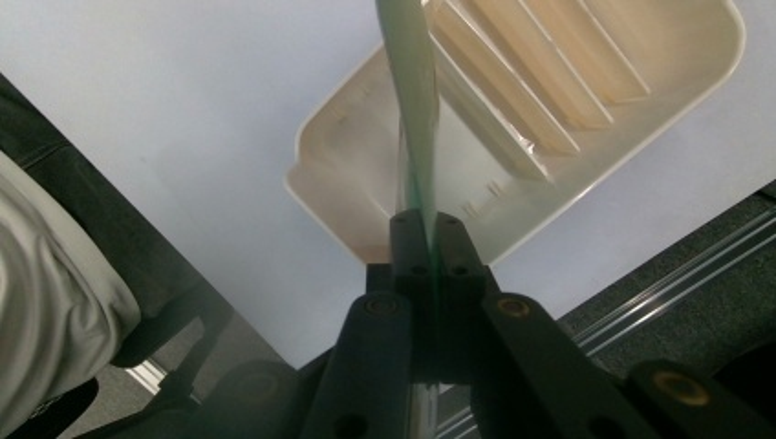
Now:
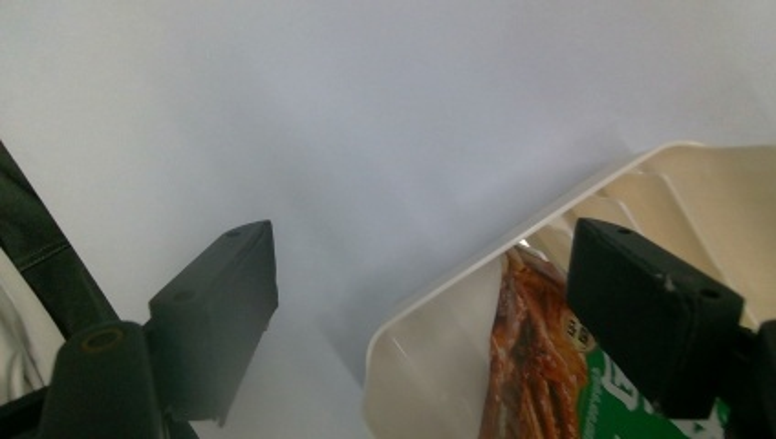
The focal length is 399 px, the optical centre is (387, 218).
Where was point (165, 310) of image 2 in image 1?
on the gripper
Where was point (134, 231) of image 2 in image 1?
[93, 92]
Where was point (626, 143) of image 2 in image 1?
out of view
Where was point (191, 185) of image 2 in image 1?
[130, 40]
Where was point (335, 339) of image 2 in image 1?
[284, 162]
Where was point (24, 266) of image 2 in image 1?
[26, 164]
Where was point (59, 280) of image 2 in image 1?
[60, 176]
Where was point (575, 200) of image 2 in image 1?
out of view
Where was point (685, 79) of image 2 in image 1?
out of view
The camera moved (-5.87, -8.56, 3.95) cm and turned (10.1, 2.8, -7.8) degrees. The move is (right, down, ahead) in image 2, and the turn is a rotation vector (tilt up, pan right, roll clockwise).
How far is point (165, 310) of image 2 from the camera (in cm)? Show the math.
Match in image 1: it moves with the camera, so can't triangulate
Depth by eye ~ 6.4 cm
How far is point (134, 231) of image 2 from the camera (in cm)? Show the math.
Match in image 1: (93, 92)
Lens distortion: small
Corrected for the turn = (93, 92) rotated by (-10.1, -2.8, 7.8) degrees = (92, 124)
Shift in y = 124 - 231 = -107 px
Pixels from centre = 124 - 218 = -94 px
Depth = (focal length * move down - pixels from centre * move ahead) / shift = (399 * (-8.56) - (-94) * 3.95) / (-107) = (-3415.44 - (-371.3)) / (-107) = -3044.14 / (-107) = 28.4 cm
